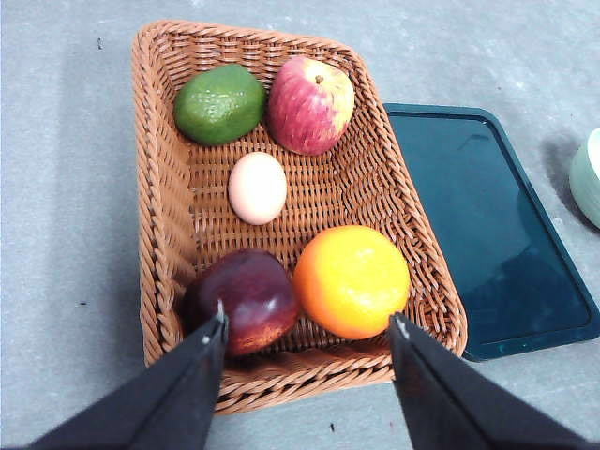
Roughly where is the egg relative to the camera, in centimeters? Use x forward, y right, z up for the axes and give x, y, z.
(30.8, -4.0, 2.6)
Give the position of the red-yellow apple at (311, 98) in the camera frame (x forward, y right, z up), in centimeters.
(32.9, 0.0, 9.7)
